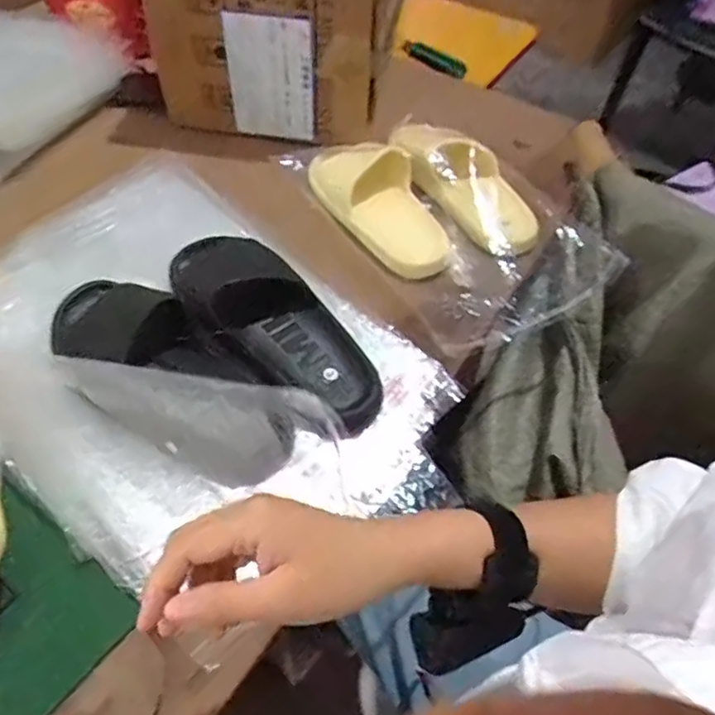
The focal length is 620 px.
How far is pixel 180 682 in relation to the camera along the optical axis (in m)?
0.438

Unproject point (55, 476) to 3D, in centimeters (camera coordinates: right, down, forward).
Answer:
(-24.9, 9.8, 51.1)

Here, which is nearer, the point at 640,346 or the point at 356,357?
the point at 356,357

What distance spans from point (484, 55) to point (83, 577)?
1.164 m

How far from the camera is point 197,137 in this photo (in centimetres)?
82.6

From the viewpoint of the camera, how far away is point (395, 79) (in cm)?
101.4

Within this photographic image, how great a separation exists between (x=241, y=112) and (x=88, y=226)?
248mm

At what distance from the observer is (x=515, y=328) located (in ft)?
2.198

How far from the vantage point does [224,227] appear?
2.200 ft

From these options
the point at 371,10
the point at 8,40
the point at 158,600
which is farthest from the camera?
the point at 8,40

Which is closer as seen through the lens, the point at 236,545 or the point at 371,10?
the point at 236,545

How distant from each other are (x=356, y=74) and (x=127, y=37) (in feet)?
1.285

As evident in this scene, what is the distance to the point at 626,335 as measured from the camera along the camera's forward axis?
0.776m

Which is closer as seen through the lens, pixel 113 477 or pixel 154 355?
pixel 113 477

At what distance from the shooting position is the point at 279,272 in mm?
619

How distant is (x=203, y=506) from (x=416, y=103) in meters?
0.749

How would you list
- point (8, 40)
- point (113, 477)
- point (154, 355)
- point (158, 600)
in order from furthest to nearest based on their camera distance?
point (8, 40)
point (154, 355)
point (113, 477)
point (158, 600)

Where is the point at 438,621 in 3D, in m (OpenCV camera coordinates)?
(0.048, 0.156, 0.367)

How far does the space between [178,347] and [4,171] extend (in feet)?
1.281

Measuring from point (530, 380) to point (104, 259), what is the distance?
19.84 inches

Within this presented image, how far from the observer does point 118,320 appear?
572mm

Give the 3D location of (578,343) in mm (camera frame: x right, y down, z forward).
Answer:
(243, -15, 683)

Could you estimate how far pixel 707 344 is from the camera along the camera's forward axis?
28.01 inches
